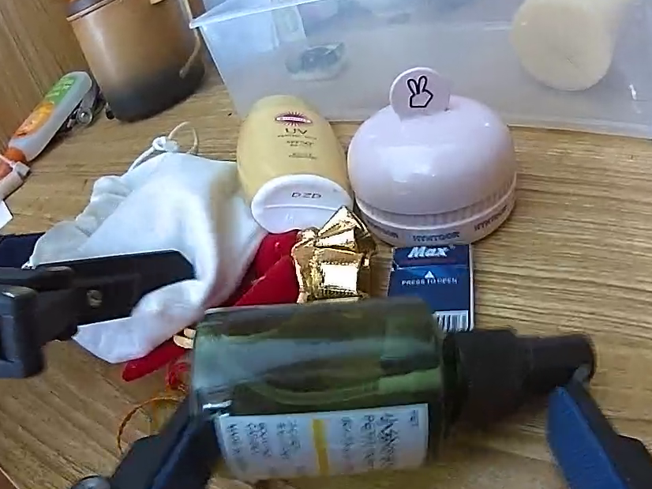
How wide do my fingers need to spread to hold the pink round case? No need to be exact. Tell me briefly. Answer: 6 centimetres
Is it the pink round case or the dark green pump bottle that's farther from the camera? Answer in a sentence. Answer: The pink round case is the more distant one.
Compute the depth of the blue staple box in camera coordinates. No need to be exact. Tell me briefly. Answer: 16 centimetres.
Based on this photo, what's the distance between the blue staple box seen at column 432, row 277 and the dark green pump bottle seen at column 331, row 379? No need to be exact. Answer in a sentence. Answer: The distance is about 7 centimetres.
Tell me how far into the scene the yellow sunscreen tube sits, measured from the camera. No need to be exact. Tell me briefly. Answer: Approximately 18 centimetres.
